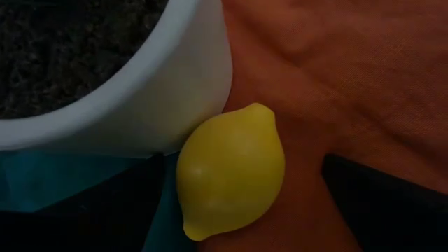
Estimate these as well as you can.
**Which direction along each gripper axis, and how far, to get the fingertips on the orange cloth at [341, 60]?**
right 3.9 centimetres; up 5.0 centimetres; forward 0.3 centimetres

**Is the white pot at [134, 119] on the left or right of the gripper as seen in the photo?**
left

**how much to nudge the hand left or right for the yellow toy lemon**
left 0.8 centimetres

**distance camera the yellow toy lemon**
approximately 7.5 centimetres

